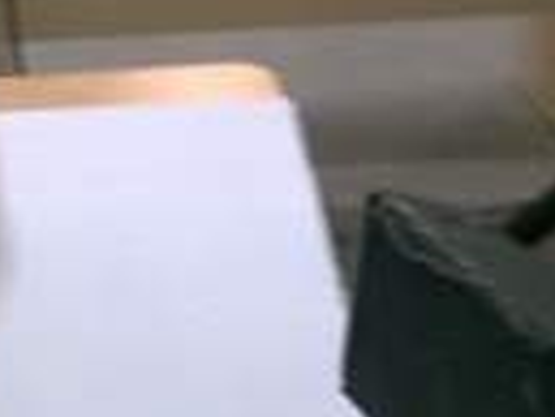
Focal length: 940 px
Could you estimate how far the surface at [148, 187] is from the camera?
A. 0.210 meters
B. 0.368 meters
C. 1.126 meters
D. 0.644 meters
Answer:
B.
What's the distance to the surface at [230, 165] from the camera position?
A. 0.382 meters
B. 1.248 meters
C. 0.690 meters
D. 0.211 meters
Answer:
A.
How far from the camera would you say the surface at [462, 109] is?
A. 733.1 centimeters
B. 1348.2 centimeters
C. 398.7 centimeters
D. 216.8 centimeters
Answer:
D.
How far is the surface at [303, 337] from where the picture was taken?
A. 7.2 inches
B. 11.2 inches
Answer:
B.
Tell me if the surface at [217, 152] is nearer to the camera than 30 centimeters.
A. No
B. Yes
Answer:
A.
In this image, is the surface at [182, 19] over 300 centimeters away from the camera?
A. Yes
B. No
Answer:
B.
